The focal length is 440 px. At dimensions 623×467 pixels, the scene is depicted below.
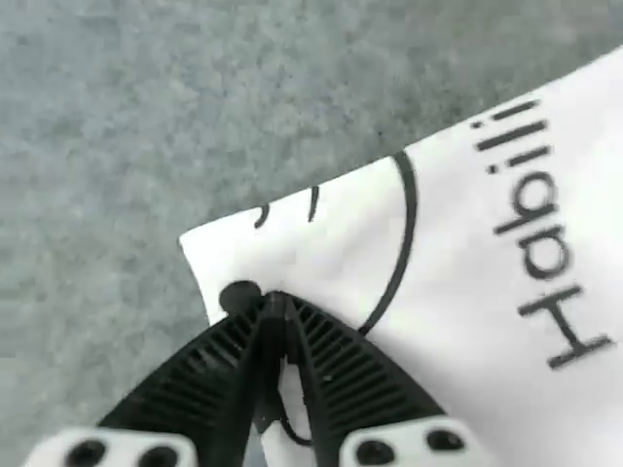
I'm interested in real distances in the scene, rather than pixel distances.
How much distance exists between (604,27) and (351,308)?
125 mm

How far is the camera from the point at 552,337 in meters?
0.13

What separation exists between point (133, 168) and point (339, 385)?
0.278ft

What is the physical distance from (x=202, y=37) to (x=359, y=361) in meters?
0.10

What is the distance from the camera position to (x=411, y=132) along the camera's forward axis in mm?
136

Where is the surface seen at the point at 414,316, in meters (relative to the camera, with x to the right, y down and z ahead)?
(0.032, 0.025, 0.125)

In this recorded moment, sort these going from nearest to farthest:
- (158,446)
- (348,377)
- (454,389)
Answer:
(158,446) → (348,377) → (454,389)

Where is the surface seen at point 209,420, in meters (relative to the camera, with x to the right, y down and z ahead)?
(-0.017, 0.036, 0.083)

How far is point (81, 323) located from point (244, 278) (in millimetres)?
47

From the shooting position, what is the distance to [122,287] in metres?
0.13

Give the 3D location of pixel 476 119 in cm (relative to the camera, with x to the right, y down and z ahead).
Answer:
(5.4, -3.4, 13.8)

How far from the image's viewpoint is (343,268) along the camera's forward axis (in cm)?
12.6

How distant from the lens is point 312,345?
0.342 ft

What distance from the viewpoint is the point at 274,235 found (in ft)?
0.42

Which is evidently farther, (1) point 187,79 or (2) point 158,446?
(1) point 187,79

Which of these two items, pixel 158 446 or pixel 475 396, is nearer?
pixel 158 446

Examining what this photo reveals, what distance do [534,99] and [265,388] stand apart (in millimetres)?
119

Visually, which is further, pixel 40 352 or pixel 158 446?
pixel 40 352

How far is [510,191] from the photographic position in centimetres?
13.4

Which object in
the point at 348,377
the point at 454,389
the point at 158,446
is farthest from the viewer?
the point at 454,389

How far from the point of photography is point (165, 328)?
0.413 ft

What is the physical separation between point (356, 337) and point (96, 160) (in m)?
0.09

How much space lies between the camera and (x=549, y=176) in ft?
0.44
